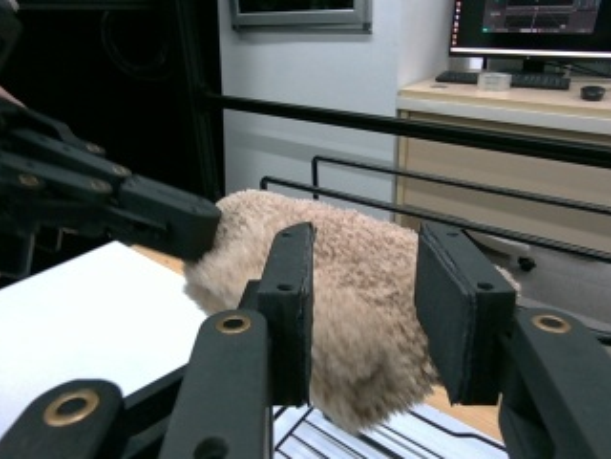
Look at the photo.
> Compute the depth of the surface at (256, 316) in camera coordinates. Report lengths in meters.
0.07m.
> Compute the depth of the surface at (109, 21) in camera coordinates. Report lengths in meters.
1.42m.
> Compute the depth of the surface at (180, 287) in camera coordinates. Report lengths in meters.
0.62m.
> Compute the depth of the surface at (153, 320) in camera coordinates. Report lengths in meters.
0.56m.
